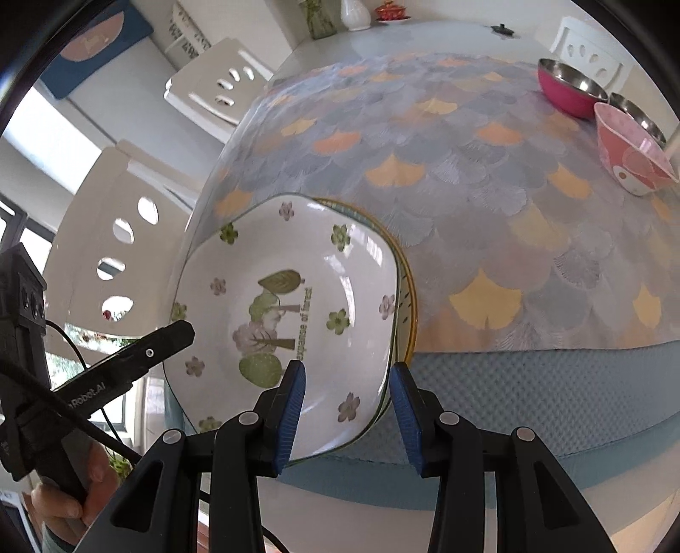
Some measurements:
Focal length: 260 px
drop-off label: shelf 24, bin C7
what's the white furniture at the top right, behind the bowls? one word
chair
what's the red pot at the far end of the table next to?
a white vase
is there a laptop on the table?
no
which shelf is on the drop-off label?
shelf 24
As seen in the photo, which lies farther from the camera: the fan-patterned cloth at column 467, row 169 or the blue mat at column 531, row 391? Return JSON.
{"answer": "fan-patterned cloth"}
